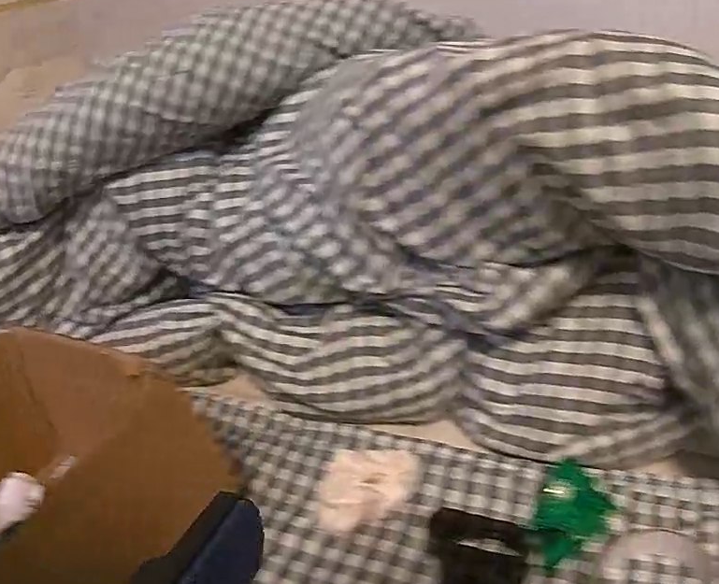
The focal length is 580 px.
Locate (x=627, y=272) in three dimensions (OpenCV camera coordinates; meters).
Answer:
(0.198, -0.017, 0.397)

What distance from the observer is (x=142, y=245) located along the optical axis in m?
0.612

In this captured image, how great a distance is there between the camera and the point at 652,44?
286mm

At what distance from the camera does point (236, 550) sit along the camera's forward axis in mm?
100

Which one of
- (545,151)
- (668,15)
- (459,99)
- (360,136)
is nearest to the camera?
(545,151)

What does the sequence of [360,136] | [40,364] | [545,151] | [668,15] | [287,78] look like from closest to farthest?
[545,151] → [360,136] → [40,364] → [287,78] → [668,15]

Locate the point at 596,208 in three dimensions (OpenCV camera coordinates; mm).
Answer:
(146, -54, 339)

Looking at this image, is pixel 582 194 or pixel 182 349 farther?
pixel 182 349

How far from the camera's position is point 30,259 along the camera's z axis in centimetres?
57.8

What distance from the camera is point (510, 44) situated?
0.339 metres

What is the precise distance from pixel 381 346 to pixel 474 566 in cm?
21.6

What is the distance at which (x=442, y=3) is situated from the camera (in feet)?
3.801

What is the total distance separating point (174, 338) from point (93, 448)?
0.264 meters

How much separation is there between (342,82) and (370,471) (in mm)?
302

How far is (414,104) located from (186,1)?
1.330 metres

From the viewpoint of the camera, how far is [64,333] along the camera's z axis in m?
0.626

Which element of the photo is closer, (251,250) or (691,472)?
(691,472)

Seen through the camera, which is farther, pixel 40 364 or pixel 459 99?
pixel 40 364

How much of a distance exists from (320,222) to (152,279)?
0.892 ft

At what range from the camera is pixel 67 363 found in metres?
0.450

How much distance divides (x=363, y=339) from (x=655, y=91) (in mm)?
324

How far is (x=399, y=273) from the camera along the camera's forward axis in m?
0.464

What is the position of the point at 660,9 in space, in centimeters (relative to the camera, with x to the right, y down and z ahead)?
(57.8, -60.2, 97.0)
